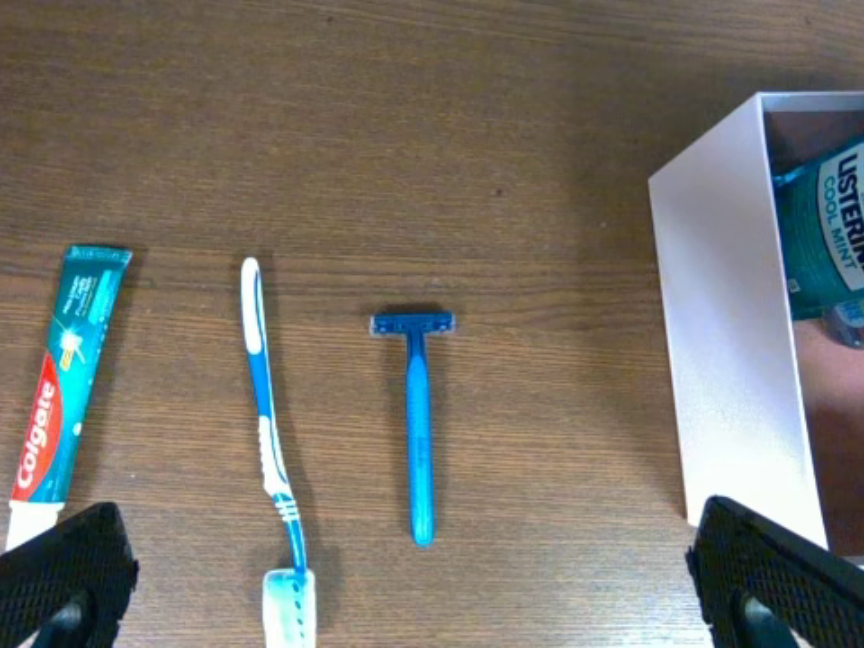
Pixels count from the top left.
gripper pushed 40 cm where it points... still short of the blue razor at (413, 324)?
a) No
b) Yes
a
gripper pushed 18 cm where it points... still short of the toothbrush at (290, 584)?
a) No
b) Yes
a
gripper pushed 8.5 cm where it points... still short of the toothpaste tube at (94, 263)?
a) Yes
b) No
a
Gripper-frame vertical error to the toothbrush at (290, 584)?
a) up by 15.6 cm
b) down by 15.6 cm
b
Is the toothbrush at (290, 584) on the gripper's right or left side?
a) left
b) right
a
